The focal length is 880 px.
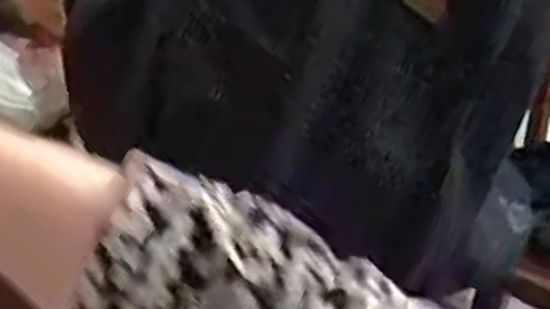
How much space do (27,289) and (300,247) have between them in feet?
0.380

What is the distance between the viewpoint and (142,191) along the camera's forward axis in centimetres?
35.2

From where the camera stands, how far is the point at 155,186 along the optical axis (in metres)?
0.357

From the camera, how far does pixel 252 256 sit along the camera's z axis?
1.146 feet

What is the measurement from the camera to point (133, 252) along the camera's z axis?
13.30 inches

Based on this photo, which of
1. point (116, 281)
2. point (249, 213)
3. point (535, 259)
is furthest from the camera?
point (535, 259)

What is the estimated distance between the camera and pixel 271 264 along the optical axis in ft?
1.144

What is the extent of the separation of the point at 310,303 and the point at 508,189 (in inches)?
54.29

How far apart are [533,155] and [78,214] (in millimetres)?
1419

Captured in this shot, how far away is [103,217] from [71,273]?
0.096 ft

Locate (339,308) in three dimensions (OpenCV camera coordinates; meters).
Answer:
(0.024, 0.058, 0.337)

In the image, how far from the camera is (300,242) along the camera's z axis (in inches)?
14.33

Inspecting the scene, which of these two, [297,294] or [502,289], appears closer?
[297,294]

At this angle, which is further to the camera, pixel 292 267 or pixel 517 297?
pixel 517 297

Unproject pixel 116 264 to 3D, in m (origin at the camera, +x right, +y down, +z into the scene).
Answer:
(-0.061, 0.043, 0.336)

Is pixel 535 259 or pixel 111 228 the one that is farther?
pixel 535 259

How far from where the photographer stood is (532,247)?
154.8 centimetres

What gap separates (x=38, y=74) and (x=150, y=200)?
47.8 centimetres

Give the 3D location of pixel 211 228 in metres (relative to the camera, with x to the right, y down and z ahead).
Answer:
(-0.025, 0.030, 0.350)

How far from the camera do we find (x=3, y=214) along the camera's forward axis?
0.345 m

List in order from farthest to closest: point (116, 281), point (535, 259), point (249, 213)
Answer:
point (535, 259), point (249, 213), point (116, 281)

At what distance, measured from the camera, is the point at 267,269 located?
13.67 inches

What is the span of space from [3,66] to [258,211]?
48.9 centimetres
